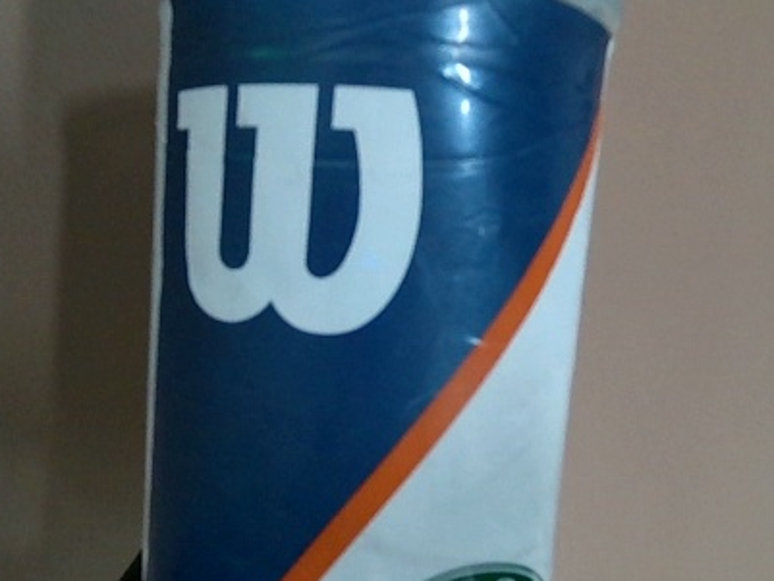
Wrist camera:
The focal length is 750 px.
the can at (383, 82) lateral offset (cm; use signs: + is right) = +1
